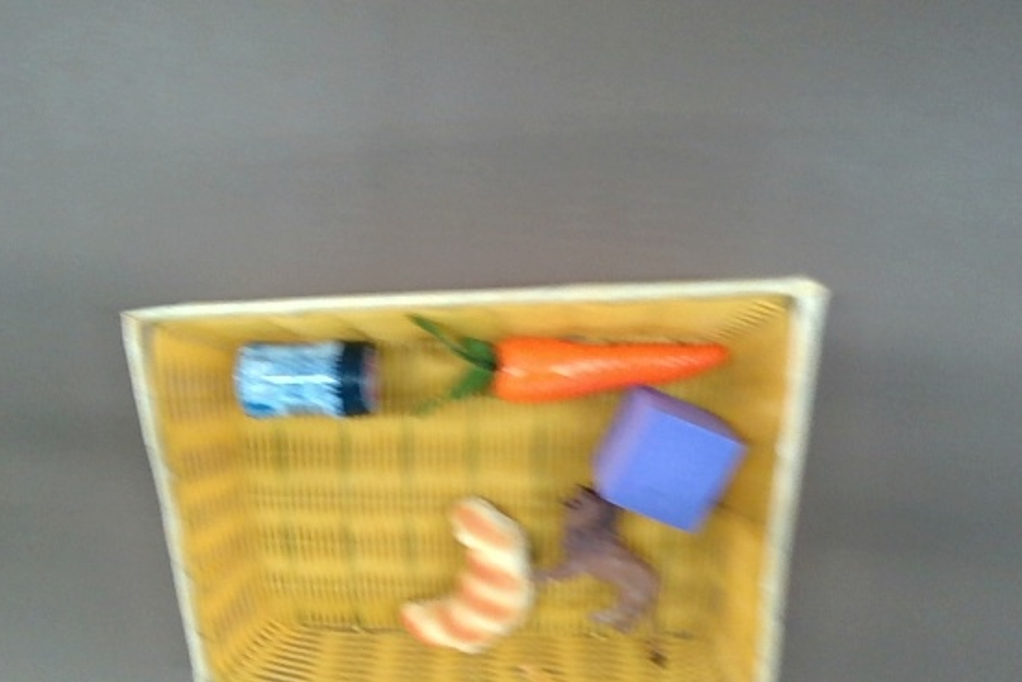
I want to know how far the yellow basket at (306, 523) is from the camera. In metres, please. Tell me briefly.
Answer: Maybe 0.512 m.
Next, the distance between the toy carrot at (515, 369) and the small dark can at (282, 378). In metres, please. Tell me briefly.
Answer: Around 0.139 m.
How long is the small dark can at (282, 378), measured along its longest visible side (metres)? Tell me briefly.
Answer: close to 0.084 m
